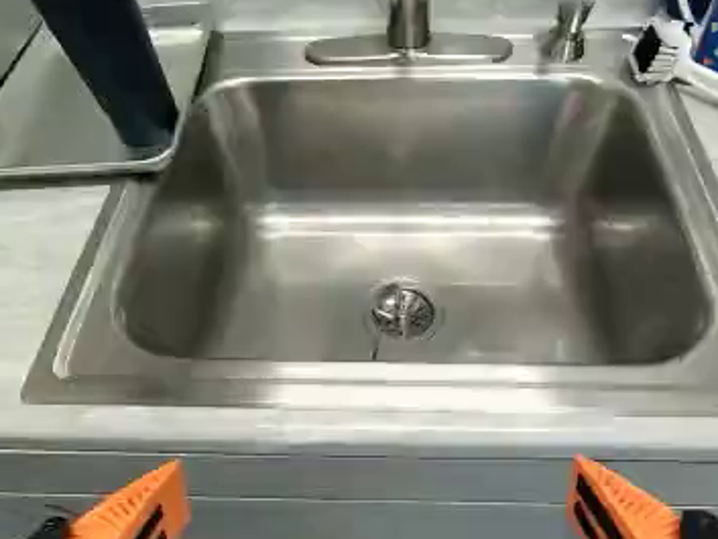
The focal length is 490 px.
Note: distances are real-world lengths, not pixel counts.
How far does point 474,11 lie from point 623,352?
1.601 ft

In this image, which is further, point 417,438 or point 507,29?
point 507,29

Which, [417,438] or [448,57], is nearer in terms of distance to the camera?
[417,438]

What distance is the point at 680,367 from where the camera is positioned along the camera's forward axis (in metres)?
0.374

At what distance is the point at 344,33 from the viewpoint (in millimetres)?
722

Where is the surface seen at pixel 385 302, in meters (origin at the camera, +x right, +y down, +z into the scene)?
(0.037, 0.049, 0.696)

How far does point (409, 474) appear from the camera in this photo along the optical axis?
39.8 centimetres

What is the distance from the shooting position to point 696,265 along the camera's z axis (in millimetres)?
440

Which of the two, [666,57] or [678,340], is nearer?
[678,340]

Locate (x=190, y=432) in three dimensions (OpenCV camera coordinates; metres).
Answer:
(-0.131, 0.126, 0.363)

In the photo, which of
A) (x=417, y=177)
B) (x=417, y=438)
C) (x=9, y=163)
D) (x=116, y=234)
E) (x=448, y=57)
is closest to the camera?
(x=417, y=438)

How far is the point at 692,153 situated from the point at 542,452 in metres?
0.379

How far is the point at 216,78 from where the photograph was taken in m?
0.668

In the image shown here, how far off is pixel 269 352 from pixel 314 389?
0.278 m

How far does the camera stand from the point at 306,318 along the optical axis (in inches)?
26.78

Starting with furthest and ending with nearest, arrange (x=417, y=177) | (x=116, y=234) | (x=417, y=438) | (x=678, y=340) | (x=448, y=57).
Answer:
(x=417, y=177) > (x=448, y=57) > (x=116, y=234) > (x=678, y=340) > (x=417, y=438)

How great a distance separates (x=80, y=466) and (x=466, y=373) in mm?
338

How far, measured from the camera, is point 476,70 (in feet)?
2.129

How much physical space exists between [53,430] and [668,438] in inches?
18.60

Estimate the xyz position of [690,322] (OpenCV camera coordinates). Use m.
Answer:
(0.298, 0.048, 0.426)

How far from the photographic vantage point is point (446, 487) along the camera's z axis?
429mm

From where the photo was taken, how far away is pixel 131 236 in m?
0.502

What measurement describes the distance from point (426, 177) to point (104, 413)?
1.770ft
